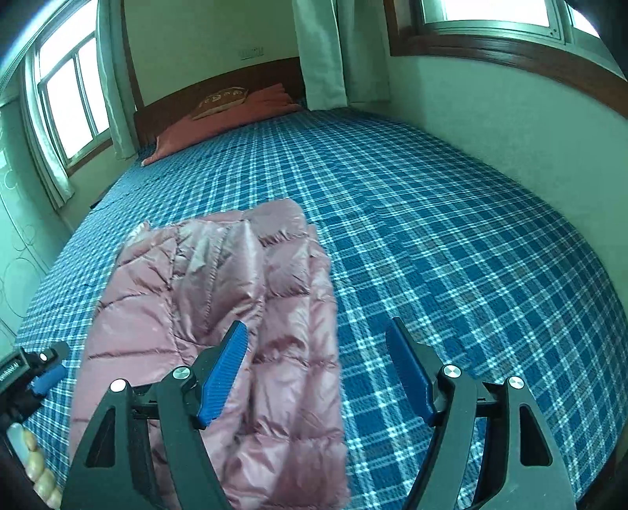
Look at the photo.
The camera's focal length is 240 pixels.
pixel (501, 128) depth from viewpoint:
358 mm
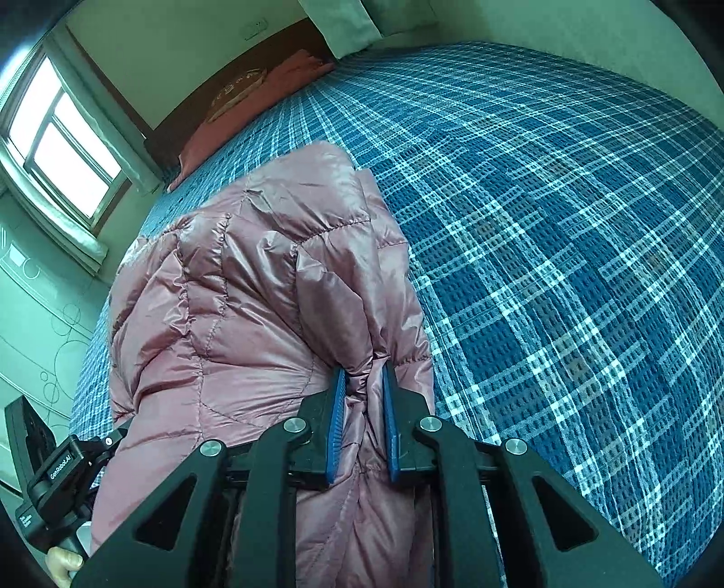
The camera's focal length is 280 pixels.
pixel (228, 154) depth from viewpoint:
677 mm
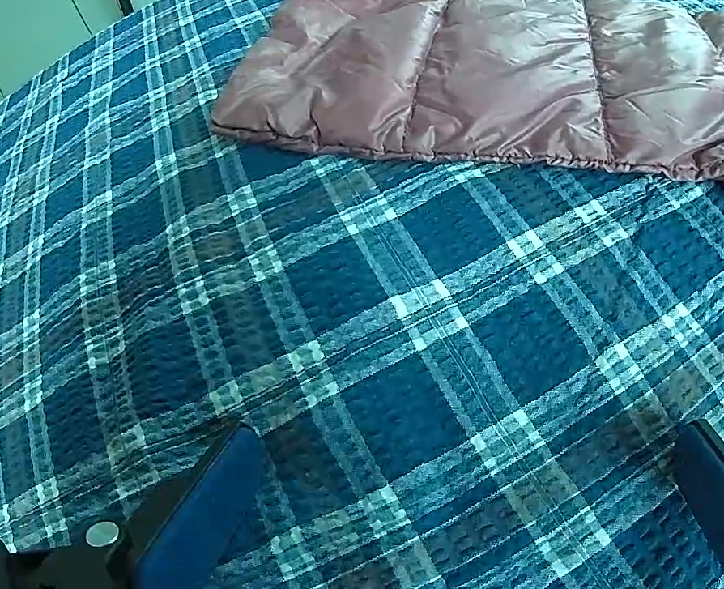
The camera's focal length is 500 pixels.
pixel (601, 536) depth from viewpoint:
89 mm
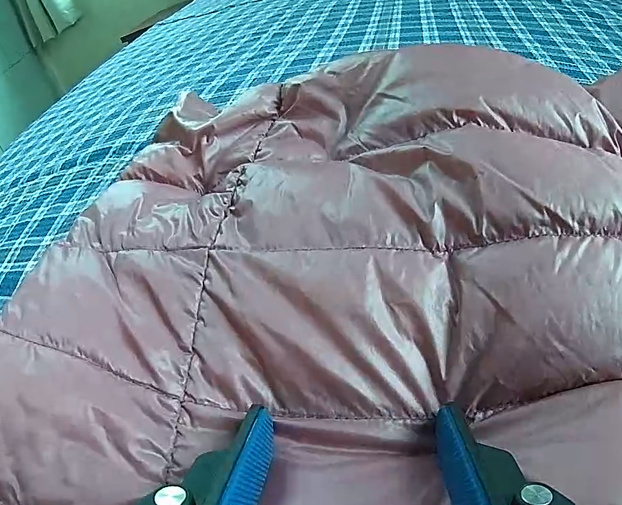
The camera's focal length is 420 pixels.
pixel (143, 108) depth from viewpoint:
389 mm
